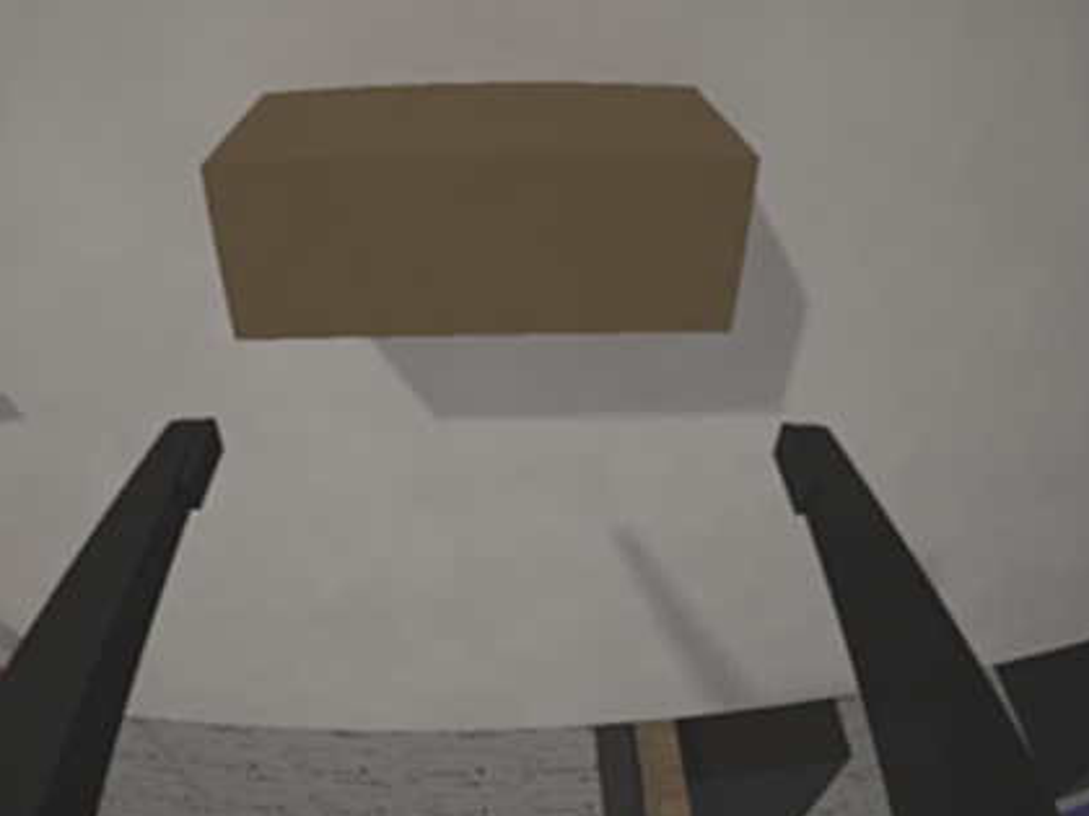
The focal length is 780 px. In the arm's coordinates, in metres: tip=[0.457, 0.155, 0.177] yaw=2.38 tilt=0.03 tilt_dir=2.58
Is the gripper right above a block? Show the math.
Block: pixel (480, 211)
Spot straight below the gripper: (490, 238)
Gap right in the image ≈ -0.003 m
Gap up in the image ≈ 0.007 m
Image right, in the arm's axes = (cos(yaw), sin(yaw)) = (cos(2.38), sin(2.38)) = (-0.724, 0.690)
Image up, in the arm's axes = (-sin(yaw), cos(yaw)) = (-0.690, -0.724)
Move = gap right × image right + gap up × image up = -0.003 × (-0.724, 0.690) + 0.007 × (-0.690, -0.724) = (-0.003, -0.007) m
Target = tip + move = (0.457, 0.155) + (-0.003, -0.007) = (0.454, 0.148) m
Distance to move = √((-0.003)² + (-0.007)²) = 0.008 m
Lined up (within 0.02 m)? 0.008 < 0.02, so yes
